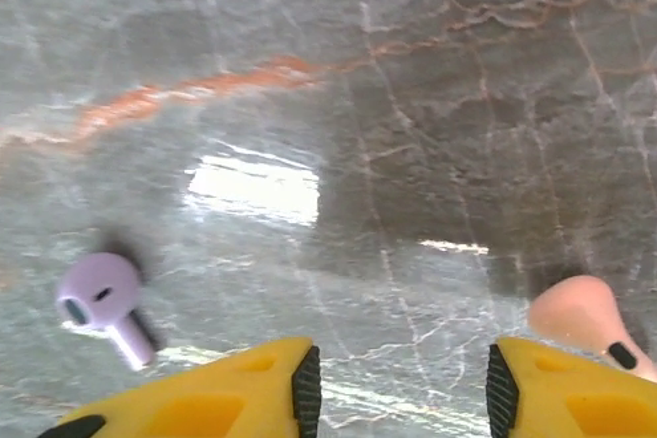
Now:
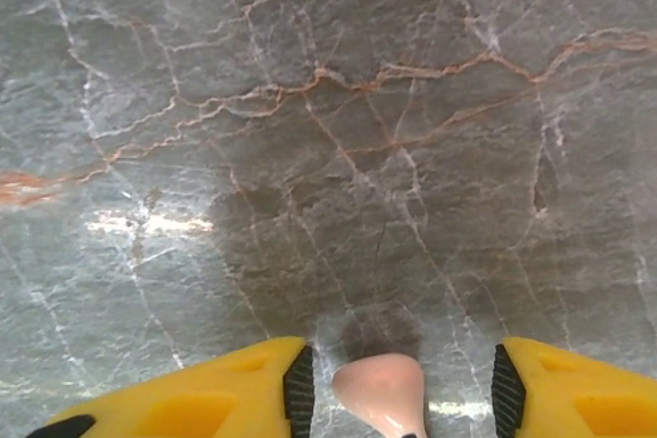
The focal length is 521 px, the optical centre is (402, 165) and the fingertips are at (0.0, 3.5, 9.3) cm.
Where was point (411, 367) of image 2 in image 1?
[606, 296]
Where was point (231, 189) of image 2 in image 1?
[478, 95]
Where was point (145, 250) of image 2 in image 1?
[384, 144]
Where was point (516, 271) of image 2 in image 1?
out of view
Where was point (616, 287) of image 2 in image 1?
out of view
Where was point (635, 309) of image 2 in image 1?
out of view
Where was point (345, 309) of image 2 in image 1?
[555, 230]
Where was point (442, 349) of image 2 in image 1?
[639, 285]
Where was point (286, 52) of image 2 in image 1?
out of view
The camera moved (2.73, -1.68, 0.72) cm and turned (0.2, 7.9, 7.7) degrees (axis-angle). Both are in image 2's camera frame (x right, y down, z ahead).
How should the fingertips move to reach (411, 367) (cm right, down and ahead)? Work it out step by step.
In image 1: (606, 296)
Lens distortion: small
Corrected for the turn = (606, 296) rotated by (-0.2, -7.9, -7.7) degrees = (542, 269)
Disparity in x = 542 − 411 = 131 px
Pixels from centre = 542 − 402 = 140 px
Depth = (focal length × move right − pixels from centre × move ahead) / disparity = (521 × 2.73 − 140 × 0.72) / 131 = (1422.33 − 100.8) / 131 = 1321.53 / 131 = 10.1 cm
Right of the camera = (x − centre x) × depth / focal length = (411 − 402) × 10.1 / 521 = 0.2 cm
Down from the camera = (y − centre y) × depth / focal length = (367 − 165) × 10.1 / 521 = 3.9 cm
Offset = (right, down, depth) − fingertips = (0.2, 3.9, 10.1) − (0.0, 3.5, 9.3) = (0.2, 0.4, 0.8) cm
If I closed now, would that point be between the fingertips? maybe
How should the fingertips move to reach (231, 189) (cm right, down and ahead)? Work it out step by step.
In image 1: (478, 95)
Lens distortion: small
Corrected for the turn = (478, 95) rotated by (-0.2, -7.9, -7.7) degrees = (396, 93)
Disparity in x = 396 − 231 = 165 px
Pixels from centre = 396 − 402 = -6 px
Depth = (focal length × move right − pixels from centre × move ahead) / disparity = (521 × 2.73 − (-6) × 0.72) / 165 = (1422.33 − (-4.32)) / 165 = 1426.65 / 165 = 8.6 cm
Right of the camera = (x − centre x) × depth / focal length = (231 − 402) × 8.6 / 521 = -2.8 cm
Down from the camera = (y − centre y) × depth / focal length = (189 − 165) × 8.6 / 521 = 0.4 cm
Offset = (right, down, depth) − fingertips = (-2.8, 0.4, 8.6) − (0.0, 3.5, 9.3) = (-2.8, -3.1, -0.7) cm
If I closed now, would that point be between the fingertips? no
